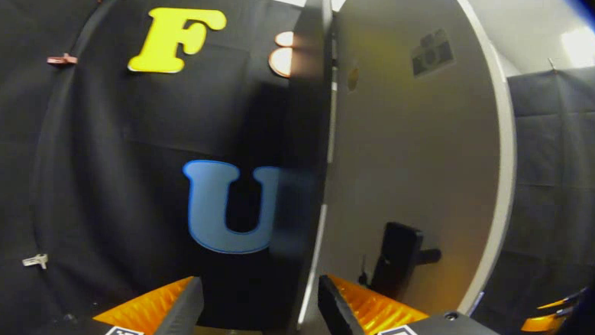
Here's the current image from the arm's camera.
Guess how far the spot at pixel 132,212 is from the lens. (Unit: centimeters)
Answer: 57
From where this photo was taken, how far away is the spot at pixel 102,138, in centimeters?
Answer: 54
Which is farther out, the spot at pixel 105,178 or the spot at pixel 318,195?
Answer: spot at pixel 105,178
